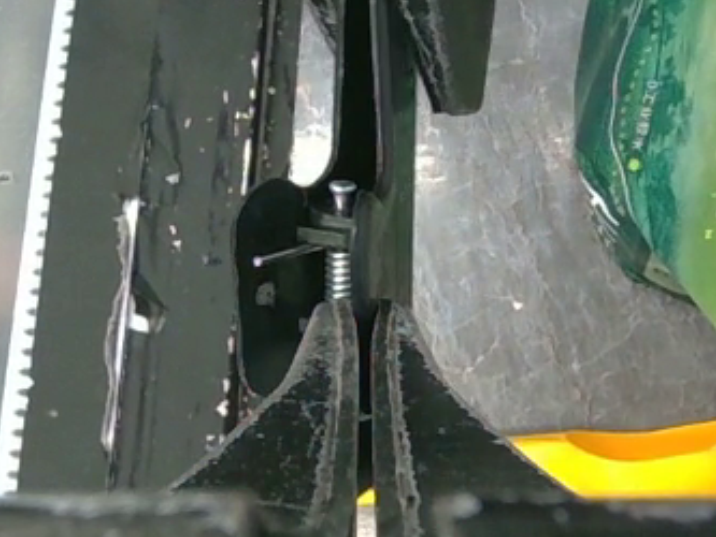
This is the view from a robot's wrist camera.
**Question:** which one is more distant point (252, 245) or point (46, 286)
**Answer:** point (46, 286)

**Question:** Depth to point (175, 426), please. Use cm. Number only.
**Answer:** 49.3

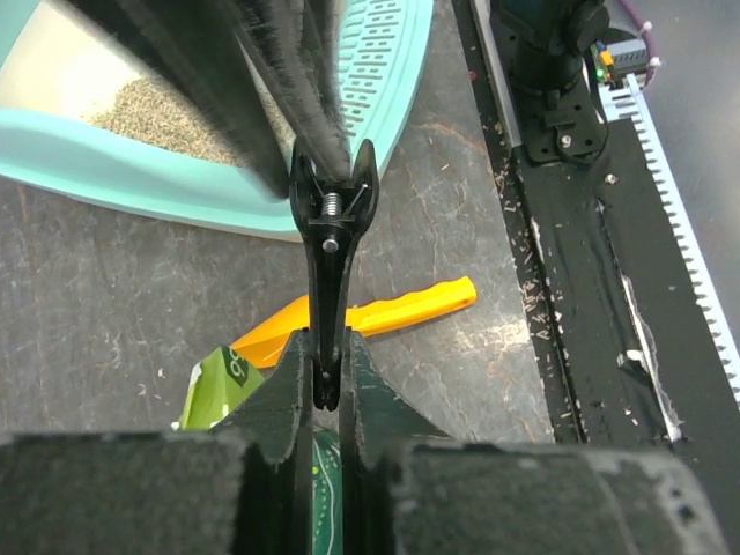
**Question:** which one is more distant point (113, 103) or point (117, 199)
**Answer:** point (113, 103)

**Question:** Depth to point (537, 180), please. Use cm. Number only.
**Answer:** 48.6

